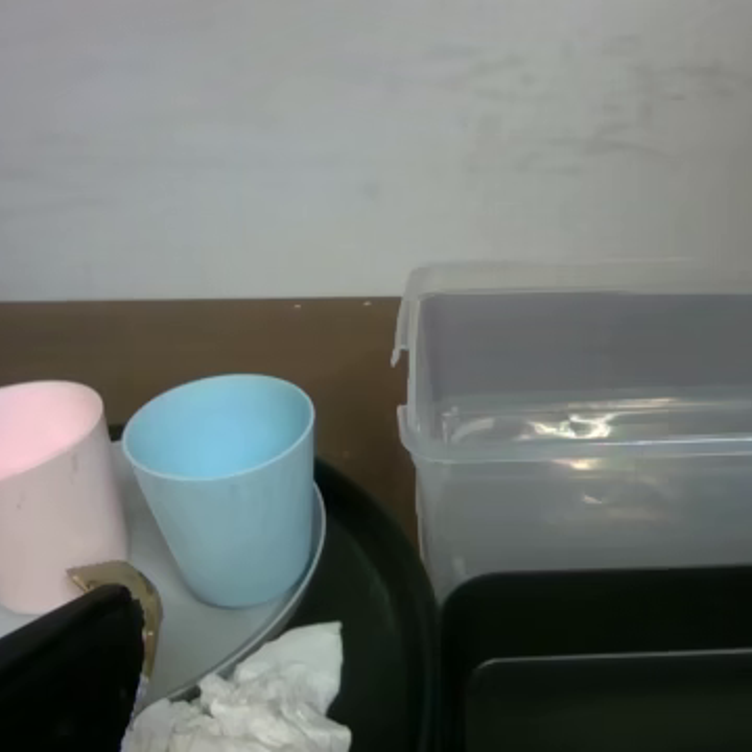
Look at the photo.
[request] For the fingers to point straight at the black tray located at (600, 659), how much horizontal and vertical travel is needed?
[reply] It needs 58 millimetres to the right and 157 millimetres down.
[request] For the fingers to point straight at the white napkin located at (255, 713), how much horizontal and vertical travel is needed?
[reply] It needs 71 millimetres to the left and 130 millimetres down.
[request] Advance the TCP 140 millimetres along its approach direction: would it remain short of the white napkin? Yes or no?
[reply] no
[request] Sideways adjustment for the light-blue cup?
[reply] Around 115 millimetres to the left.
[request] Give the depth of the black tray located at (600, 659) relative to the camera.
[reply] Roughly 286 millimetres.
